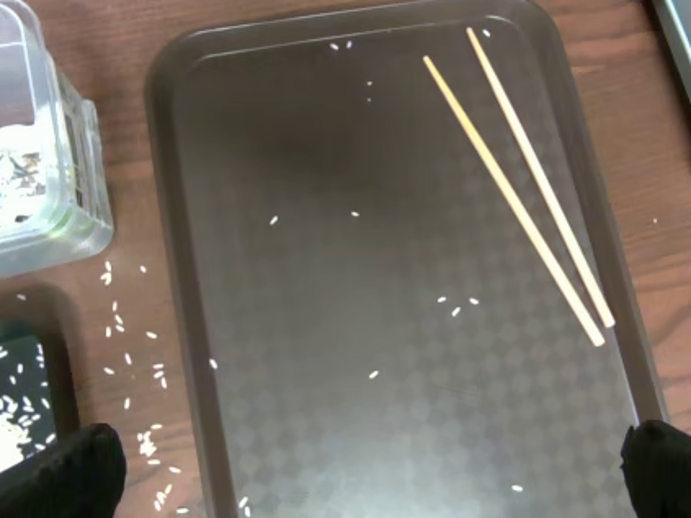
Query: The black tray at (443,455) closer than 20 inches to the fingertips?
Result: yes
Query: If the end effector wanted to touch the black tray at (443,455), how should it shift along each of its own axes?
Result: right by 1.7 inches; down by 7.6 inches; forward by 7.3 inches
